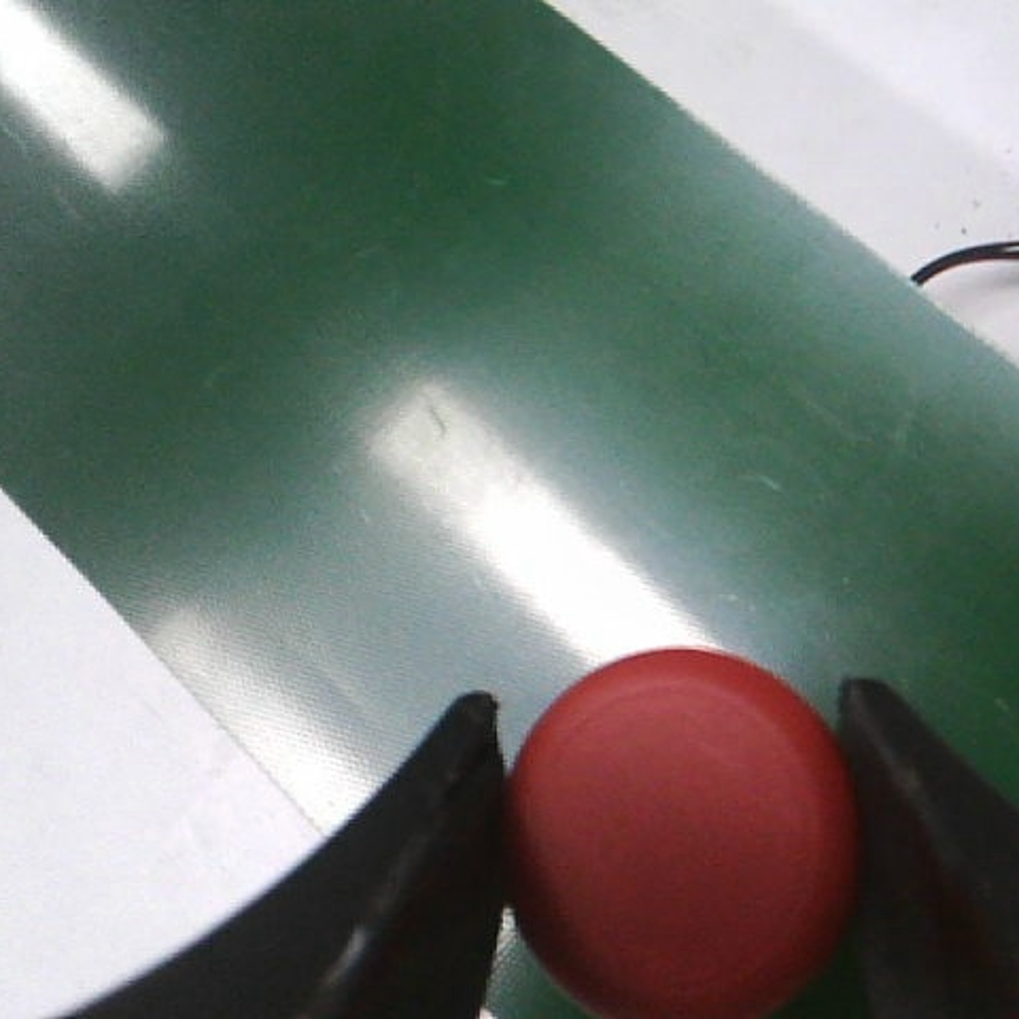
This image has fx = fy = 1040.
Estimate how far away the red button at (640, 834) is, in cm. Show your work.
Real size ≈ 3.4 cm
Opposite edges: (508, 834), (856, 834)
Size in pixels = 856 - 508 = 348 px
Distance = focal length * real size / size in pixels = 1040 * 3.4 / 348 = 10.2 cm
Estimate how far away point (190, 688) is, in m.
0.194
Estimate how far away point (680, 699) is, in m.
0.108
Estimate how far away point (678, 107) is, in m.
0.215
